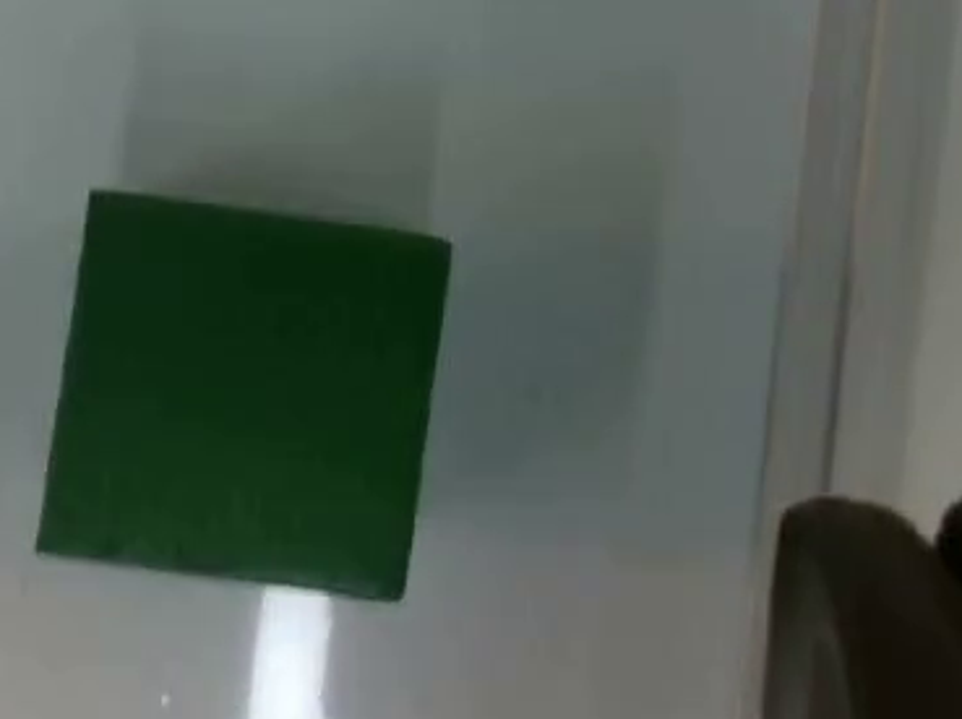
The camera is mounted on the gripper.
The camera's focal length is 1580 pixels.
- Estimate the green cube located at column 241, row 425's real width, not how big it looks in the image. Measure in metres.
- 0.048 metres
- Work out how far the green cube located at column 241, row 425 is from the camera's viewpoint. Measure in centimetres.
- 20.7 centimetres
